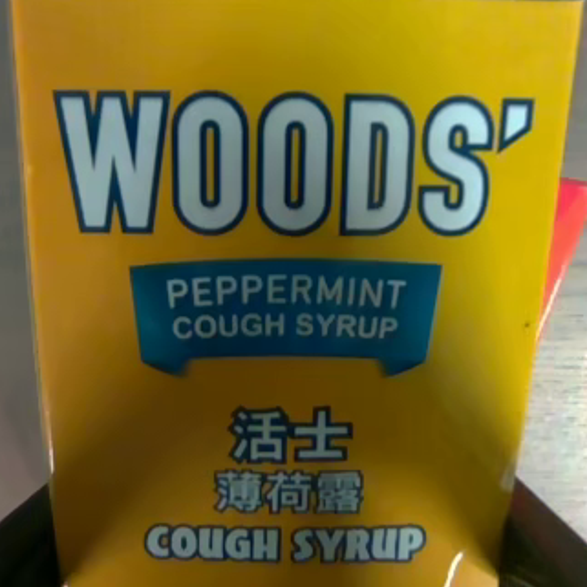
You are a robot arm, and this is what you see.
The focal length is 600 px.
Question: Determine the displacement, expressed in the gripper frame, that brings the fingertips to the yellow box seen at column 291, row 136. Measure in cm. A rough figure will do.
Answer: right: 0 centimetres, up: 6 centimetres, back: 1 centimetre

